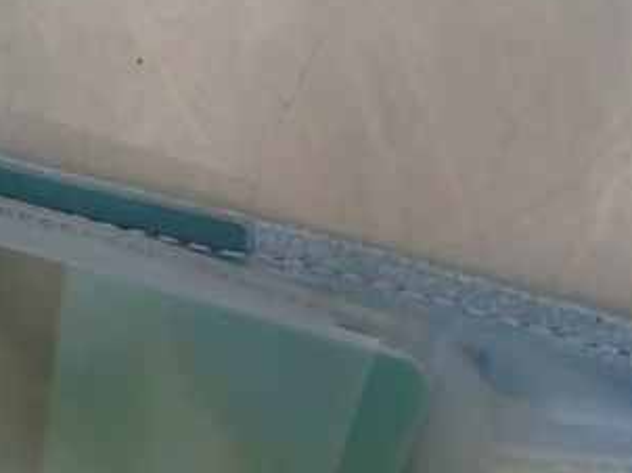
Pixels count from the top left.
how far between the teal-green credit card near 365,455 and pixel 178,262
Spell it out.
One inch.
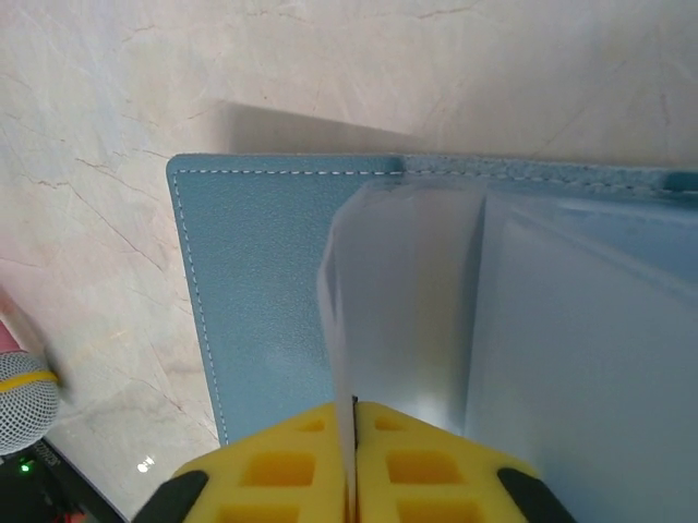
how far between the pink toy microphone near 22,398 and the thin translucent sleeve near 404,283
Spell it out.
Ten inches.
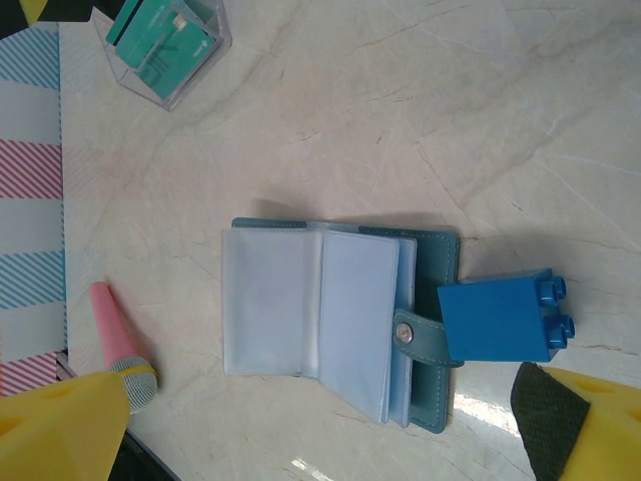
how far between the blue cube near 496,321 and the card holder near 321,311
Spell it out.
Four inches.
